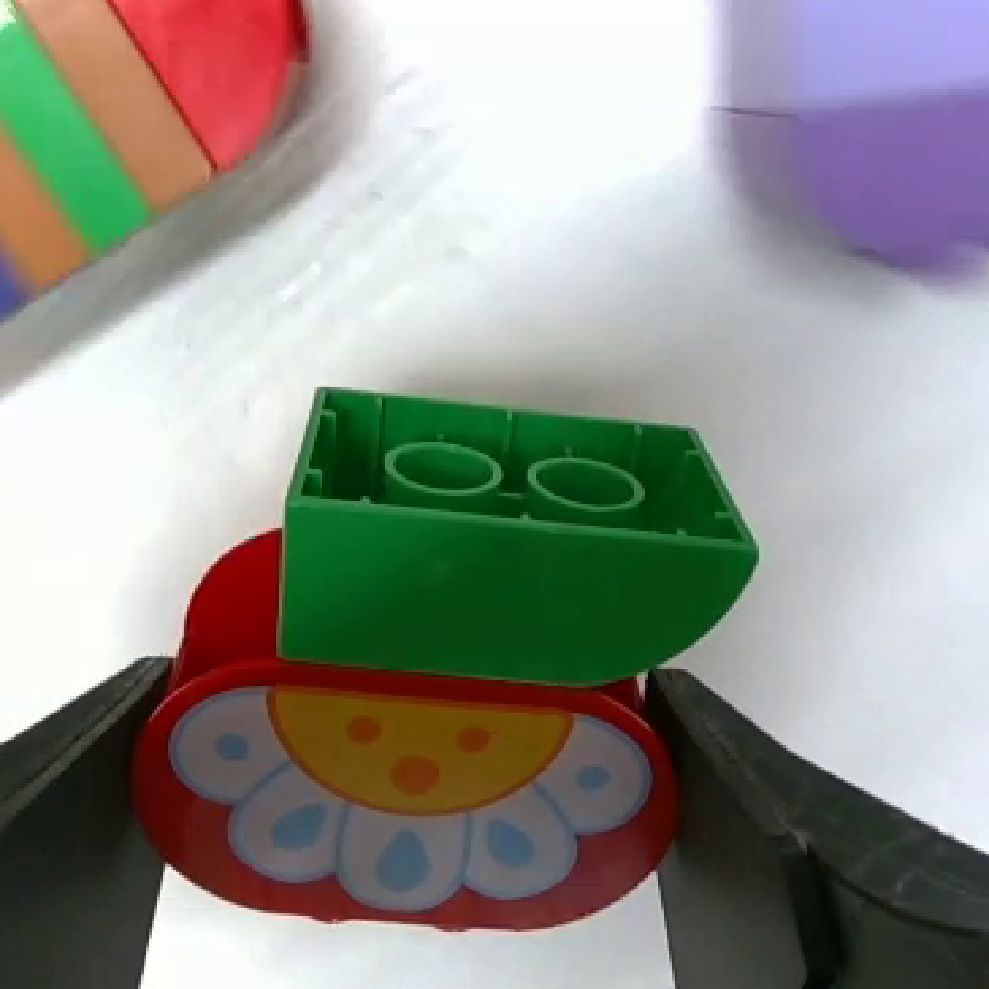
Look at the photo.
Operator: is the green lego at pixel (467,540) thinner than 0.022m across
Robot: No.
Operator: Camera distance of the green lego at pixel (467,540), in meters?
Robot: Roughly 0.102m.
